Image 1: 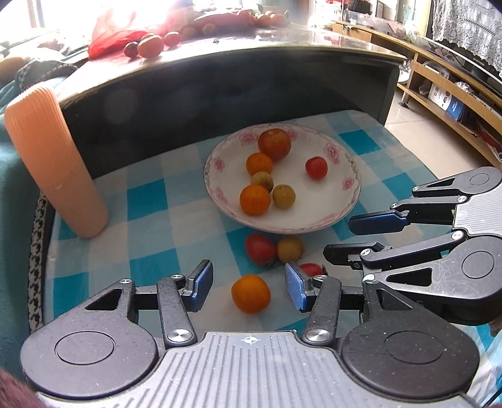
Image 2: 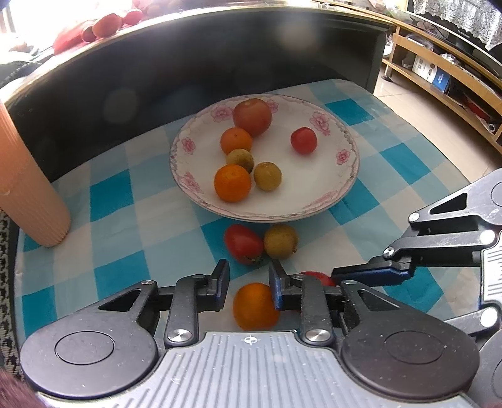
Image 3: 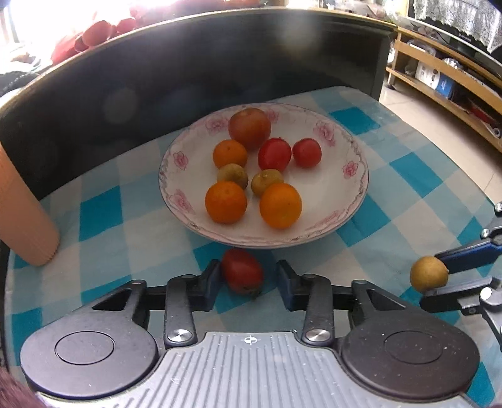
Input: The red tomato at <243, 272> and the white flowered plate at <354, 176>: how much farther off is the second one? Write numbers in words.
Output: Four centimetres
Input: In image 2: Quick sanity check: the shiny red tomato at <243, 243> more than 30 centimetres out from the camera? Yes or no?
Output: No
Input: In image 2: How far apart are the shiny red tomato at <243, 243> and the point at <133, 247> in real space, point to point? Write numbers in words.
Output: Ten centimetres
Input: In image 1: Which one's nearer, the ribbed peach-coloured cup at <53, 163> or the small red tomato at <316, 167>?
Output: The ribbed peach-coloured cup
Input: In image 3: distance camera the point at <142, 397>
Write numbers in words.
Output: Three centimetres
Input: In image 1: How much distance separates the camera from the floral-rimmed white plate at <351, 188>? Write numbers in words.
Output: Twenty-five centimetres
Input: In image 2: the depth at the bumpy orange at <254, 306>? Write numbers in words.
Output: Thirteen centimetres
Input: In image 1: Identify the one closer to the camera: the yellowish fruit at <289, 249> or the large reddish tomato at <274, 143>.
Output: The yellowish fruit
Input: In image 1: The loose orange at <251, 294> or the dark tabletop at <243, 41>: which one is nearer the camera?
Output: The loose orange
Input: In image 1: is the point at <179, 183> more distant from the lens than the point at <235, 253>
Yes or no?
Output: Yes
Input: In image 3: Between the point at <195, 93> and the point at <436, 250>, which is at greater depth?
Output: The point at <195, 93>
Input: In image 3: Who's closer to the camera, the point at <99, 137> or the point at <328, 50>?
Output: The point at <99, 137>
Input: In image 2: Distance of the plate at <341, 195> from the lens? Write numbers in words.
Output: Eighteen centimetres
